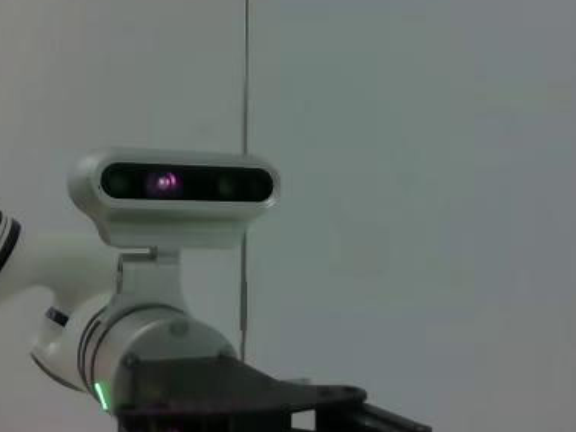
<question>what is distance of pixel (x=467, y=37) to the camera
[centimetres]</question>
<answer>Roughly 77.5 cm.</answer>
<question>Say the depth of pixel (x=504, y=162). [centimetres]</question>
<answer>Roughly 78.5 cm.</answer>
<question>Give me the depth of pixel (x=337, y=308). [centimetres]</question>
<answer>Close to 77.8 cm.</answer>
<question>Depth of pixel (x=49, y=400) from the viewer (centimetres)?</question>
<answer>Approximately 75.4 cm.</answer>
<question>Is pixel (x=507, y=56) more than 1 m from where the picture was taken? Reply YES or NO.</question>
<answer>NO.</answer>
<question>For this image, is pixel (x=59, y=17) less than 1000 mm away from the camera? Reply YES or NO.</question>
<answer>YES.</answer>
